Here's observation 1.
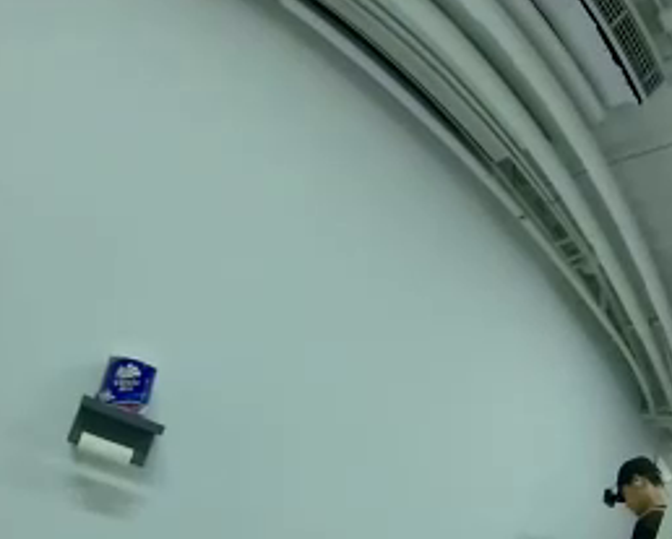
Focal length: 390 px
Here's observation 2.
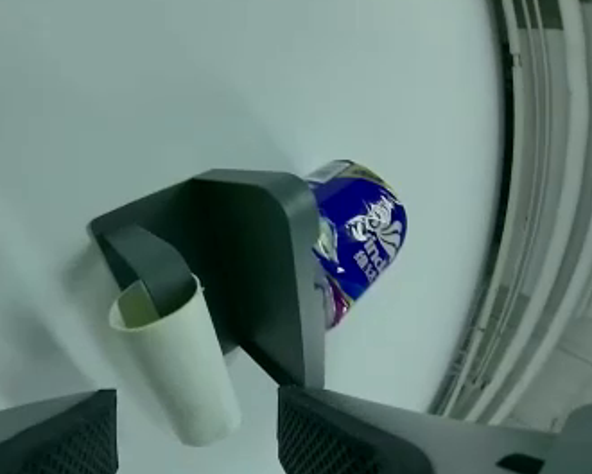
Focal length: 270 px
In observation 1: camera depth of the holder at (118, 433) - 0.67 m
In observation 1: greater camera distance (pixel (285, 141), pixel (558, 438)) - pixel (558, 438)
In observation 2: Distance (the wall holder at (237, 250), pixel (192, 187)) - 0.05 m
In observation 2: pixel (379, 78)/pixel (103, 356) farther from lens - pixel (379, 78)
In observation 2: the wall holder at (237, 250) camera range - 0.18 m
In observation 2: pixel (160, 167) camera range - 0.16 m
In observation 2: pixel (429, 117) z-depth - 0.45 m
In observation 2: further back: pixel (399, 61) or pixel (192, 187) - pixel (399, 61)
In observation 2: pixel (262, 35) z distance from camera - 0.19 m
